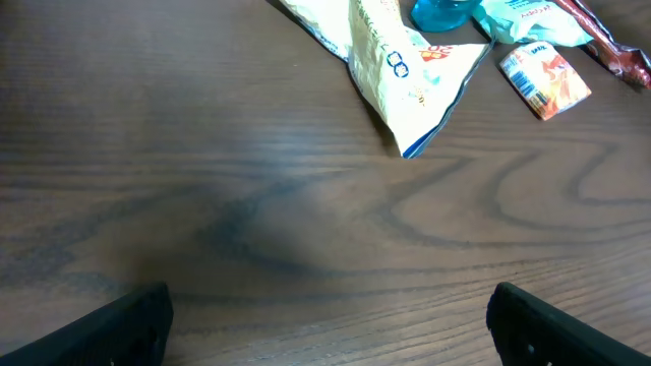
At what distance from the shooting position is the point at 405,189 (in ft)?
0.81

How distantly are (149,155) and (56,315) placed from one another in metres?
0.10

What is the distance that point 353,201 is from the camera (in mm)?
231

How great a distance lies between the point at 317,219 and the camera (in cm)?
21.9

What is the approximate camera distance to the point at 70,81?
20.9 cm

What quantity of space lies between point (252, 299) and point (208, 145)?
0.336 ft

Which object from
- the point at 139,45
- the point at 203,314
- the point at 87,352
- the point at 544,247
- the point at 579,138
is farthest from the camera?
the point at 579,138

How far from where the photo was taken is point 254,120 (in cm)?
23.5

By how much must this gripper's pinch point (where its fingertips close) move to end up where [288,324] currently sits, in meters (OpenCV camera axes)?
(-0.022, 0.047, 0.094)

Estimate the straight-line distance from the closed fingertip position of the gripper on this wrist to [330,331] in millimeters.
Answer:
112

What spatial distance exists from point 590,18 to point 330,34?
1.064 feet

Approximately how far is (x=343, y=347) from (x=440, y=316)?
7.0 centimetres

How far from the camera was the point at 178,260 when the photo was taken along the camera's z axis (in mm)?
186

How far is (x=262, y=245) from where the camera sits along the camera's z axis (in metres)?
0.20

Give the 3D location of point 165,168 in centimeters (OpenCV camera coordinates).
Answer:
(-10.1, -1.0, 20.4)

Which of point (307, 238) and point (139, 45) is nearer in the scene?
point (307, 238)

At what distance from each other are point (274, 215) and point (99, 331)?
14.3cm

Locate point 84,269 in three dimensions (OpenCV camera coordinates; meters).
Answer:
(-0.128, 0.045, 0.172)

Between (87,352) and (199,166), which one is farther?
(199,166)

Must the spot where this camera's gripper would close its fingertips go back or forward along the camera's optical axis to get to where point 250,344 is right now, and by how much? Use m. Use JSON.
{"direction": "forward", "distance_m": 0.085}

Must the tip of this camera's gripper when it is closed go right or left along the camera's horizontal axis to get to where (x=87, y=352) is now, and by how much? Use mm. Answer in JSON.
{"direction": "left", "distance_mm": 48}

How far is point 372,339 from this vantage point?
7.83 inches

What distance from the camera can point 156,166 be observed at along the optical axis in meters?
0.20

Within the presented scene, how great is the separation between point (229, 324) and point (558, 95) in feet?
1.11

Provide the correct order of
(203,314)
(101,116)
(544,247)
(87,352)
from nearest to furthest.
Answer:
1. (87,352)
2. (203,314)
3. (101,116)
4. (544,247)

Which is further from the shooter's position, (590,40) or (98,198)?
(590,40)

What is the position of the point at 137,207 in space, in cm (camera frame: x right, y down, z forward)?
(-11.0, 1.4, 19.1)
